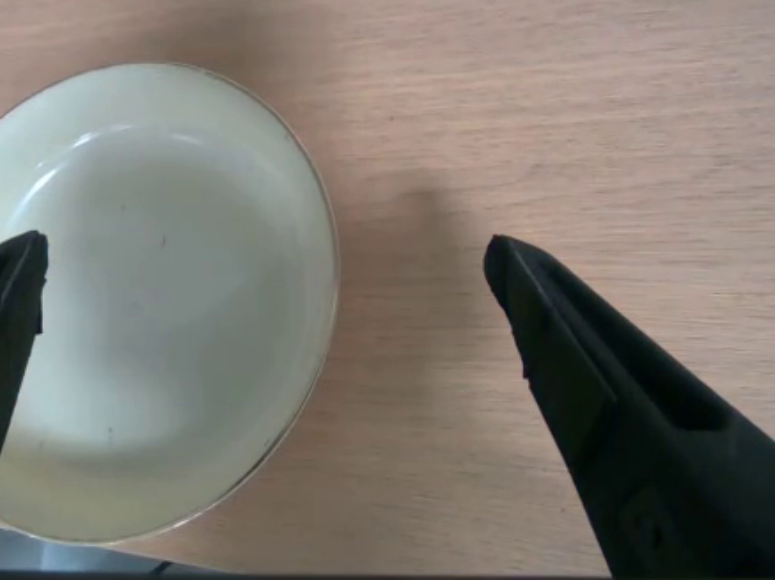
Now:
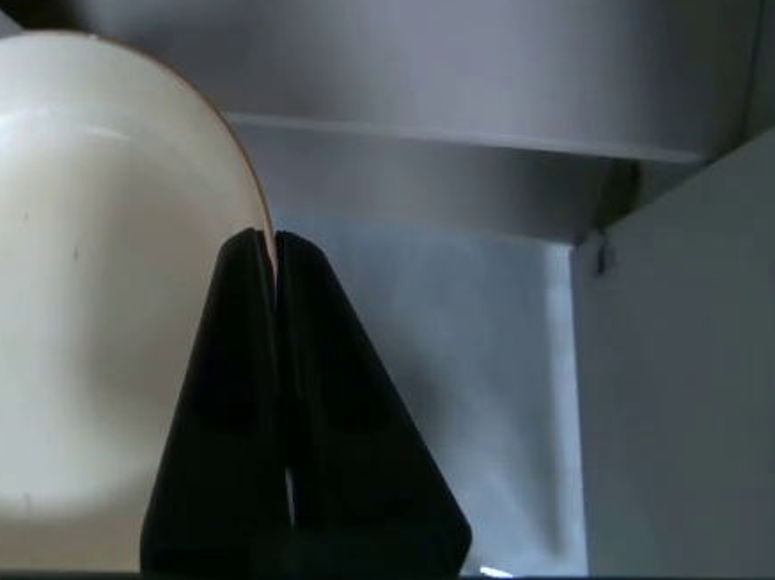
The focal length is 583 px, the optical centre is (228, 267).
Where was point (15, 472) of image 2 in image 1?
out of view
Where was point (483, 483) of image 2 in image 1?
out of view
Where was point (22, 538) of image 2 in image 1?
out of view
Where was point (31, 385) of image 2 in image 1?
out of view
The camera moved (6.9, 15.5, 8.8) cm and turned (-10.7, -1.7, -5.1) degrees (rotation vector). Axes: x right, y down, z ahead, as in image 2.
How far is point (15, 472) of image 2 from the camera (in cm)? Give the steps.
Match in image 1: out of view, so can't triangulate
Estimated depth ~ 16.3 cm
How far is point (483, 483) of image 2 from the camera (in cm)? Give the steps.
Match in image 1: out of view, so can't triangulate
Estimated depth ~ 69.8 cm
